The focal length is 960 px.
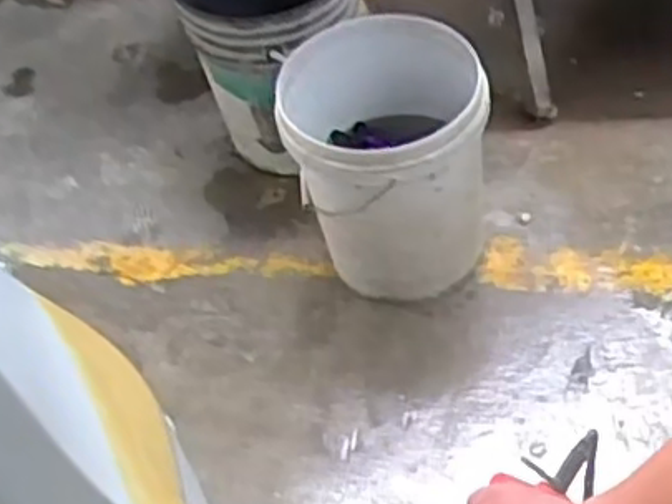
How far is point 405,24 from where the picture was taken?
1593 millimetres

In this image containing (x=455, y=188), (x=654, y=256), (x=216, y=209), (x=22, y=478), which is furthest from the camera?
(x=216, y=209)

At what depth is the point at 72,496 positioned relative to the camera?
28.41 inches

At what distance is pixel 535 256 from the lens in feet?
5.62

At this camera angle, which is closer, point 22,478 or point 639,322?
point 22,478

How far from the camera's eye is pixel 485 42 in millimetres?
2230

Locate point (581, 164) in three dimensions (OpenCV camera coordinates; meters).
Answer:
(0.478, -0.171, 1.849)

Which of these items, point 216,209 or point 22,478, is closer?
point 22,478

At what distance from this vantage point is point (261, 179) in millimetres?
1978

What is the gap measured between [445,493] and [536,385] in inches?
10.08

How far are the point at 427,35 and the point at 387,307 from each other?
17.83 inches

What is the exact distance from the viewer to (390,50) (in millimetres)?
1623

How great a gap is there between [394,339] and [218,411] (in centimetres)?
31.7

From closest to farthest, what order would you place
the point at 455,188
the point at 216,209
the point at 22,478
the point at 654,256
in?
the point at 22,478 < the point at 455,188 < the point at 654,256 < the point at 216,209

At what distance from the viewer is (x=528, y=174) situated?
1.85m

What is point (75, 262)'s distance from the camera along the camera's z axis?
6.268 ft

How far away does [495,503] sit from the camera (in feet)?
1.90

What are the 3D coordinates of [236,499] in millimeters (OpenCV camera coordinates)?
(-155, 388, 1503)

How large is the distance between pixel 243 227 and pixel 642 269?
2.516 feet

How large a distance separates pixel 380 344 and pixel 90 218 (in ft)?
2.20

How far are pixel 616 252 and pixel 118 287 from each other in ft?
2.99

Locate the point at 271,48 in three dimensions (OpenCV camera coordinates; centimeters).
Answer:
(-10.3, -34.2, 173.4)
